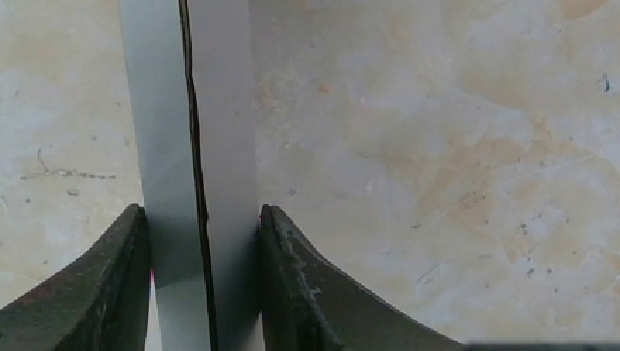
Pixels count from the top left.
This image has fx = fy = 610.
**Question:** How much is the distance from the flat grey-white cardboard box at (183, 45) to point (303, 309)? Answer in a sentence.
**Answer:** A string stretched from the flat grey-white cardboard box at (183, 45) to point (303, 309) would measure 2.0 inches.

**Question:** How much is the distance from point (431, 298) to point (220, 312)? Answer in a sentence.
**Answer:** A string stretched from point (431, 298) to point (220, 312) would measure 5.8 inches.

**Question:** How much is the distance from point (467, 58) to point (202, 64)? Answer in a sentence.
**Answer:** A string stretched from point (467, 58) to point (202, 64) would measure 5.2 inches.

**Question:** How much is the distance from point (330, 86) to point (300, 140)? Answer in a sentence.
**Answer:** A string stretched from point (330, 86) to point (300, 140) would measure 0.8 inches.

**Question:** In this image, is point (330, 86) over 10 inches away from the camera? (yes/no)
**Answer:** no

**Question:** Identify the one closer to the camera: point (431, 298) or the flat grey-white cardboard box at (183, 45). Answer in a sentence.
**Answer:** The nearer to the camera, of point (431, 298) and the flat grey-white cardboard box at (183, 45), is the flat grey-white cardboard box at (183, 45).

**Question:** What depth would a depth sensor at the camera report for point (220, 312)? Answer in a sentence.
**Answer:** The distance between the lens and point (220, 312) is 4.9 inches.

